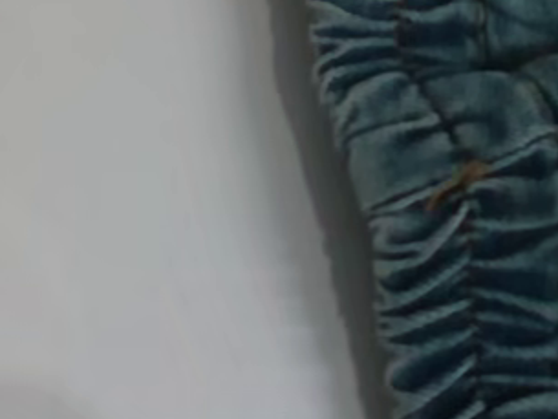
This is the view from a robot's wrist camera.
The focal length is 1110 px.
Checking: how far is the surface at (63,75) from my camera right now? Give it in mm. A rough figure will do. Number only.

189

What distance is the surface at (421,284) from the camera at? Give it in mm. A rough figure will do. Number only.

204

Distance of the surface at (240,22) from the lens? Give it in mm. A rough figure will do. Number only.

210

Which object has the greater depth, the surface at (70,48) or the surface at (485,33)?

surface at (485,33)

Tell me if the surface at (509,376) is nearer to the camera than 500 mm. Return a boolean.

True

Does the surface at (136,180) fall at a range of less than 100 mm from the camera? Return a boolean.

False

